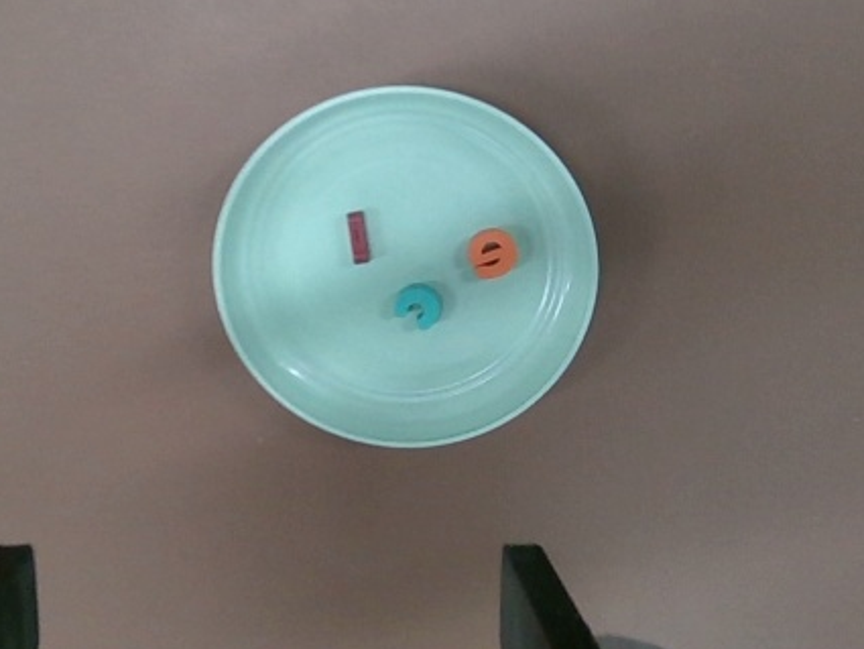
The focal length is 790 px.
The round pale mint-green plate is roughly 7.8 inches across.
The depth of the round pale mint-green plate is 16.0 inches.
